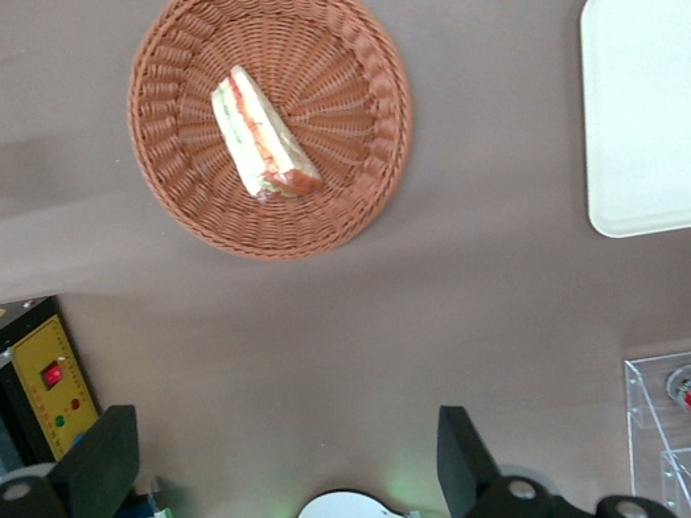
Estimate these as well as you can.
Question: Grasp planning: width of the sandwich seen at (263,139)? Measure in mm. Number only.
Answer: 67

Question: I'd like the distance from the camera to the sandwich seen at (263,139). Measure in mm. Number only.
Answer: 490

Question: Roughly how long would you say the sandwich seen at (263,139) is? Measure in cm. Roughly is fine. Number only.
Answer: 14

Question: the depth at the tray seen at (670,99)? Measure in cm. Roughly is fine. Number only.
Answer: 53

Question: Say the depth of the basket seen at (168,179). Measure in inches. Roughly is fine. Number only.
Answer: 22

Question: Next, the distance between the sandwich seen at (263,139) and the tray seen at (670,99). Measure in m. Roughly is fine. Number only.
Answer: 0.42

